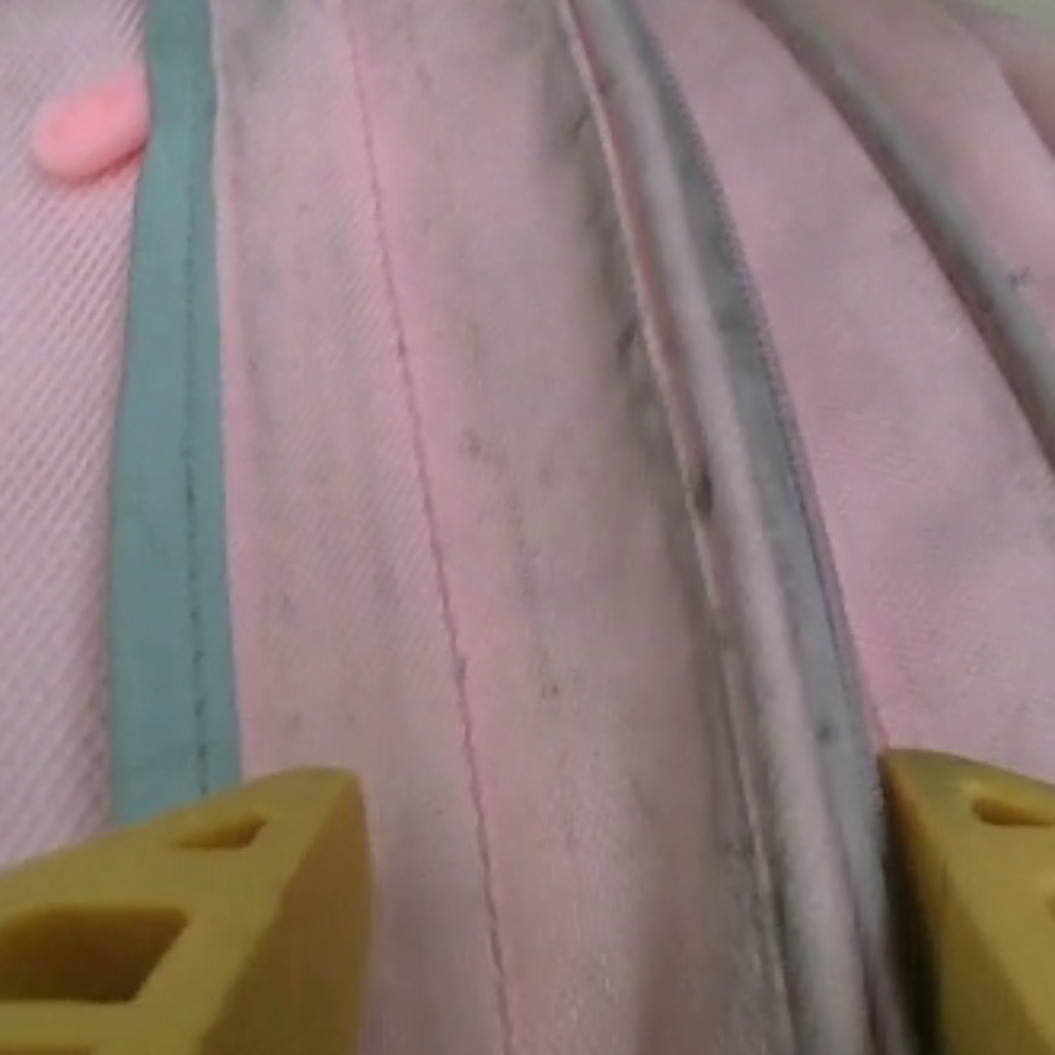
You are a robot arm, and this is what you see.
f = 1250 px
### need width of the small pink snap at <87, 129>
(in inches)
0.6 in

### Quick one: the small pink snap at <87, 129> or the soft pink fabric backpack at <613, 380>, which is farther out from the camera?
The small pink snap

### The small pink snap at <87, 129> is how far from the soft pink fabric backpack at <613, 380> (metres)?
0.083 m

